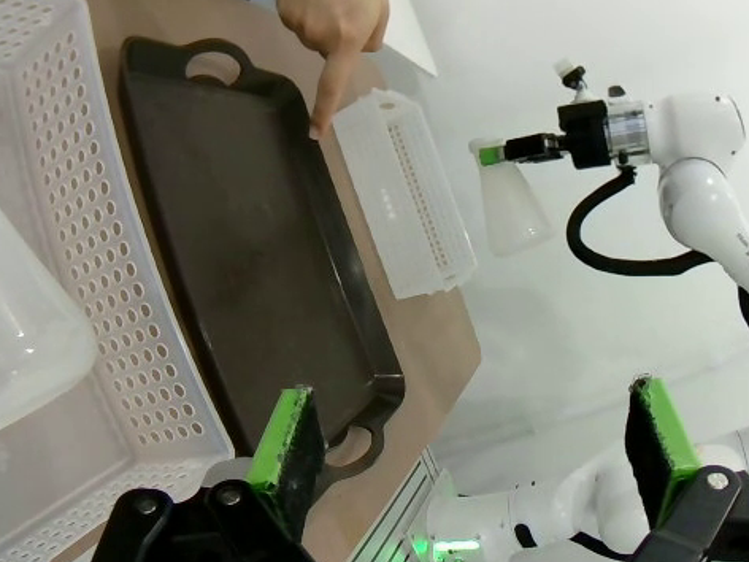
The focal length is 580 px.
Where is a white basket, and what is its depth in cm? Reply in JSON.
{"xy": [408, 202], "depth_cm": 73.3}
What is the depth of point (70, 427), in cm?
26.1
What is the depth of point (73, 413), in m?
0.267
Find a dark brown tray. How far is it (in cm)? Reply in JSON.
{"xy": [273, 297], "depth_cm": 49.9}
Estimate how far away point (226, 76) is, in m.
0.544
